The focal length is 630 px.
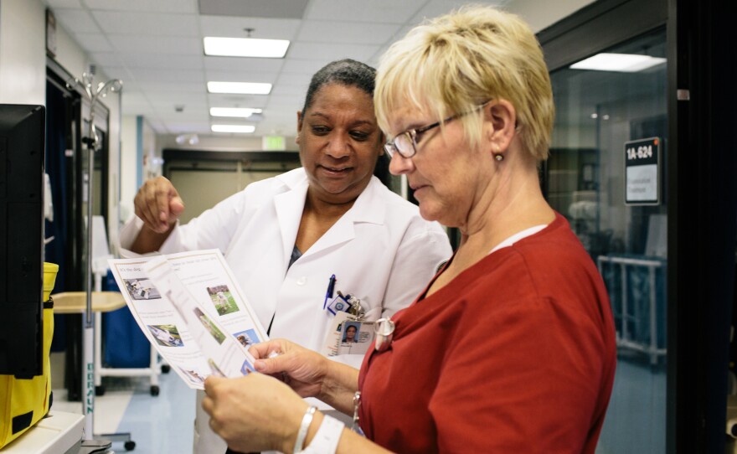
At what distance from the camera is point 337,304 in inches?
54.7

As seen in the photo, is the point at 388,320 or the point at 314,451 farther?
the point at 388,320

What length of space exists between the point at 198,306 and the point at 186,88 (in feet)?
22.6

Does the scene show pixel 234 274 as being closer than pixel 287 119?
Yes

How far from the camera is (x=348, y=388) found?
1.24m

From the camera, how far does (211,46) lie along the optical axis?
554cm

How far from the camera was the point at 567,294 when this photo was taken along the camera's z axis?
766 mm

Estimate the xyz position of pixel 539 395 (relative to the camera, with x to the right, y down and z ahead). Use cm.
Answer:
(20, 20, 73)

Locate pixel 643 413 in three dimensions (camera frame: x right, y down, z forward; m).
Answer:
(1.27, 0.86, 2.89)

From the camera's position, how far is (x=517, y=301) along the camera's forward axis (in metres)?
0.77

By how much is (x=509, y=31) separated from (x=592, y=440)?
0.59 meters

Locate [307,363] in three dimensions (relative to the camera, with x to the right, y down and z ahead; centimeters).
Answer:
(-12, 26, 120)

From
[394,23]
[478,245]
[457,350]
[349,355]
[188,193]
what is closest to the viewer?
[457,350]

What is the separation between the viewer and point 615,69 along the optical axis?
306 centimetres

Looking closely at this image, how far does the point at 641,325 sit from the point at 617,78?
3.89 ft

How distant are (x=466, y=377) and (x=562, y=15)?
3.26m

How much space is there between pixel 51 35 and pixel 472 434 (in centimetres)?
466

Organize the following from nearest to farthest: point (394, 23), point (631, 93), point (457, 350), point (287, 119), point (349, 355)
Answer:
point (457, 350)
point (349, 355)
point (631, 93)
point (394, 23)
point (287, 119)

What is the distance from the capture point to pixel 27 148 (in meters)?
1.05

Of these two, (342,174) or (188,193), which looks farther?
(188,193)

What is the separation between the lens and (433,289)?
105cm

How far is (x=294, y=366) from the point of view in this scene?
46.2 inches

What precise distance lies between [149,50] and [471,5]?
524cm
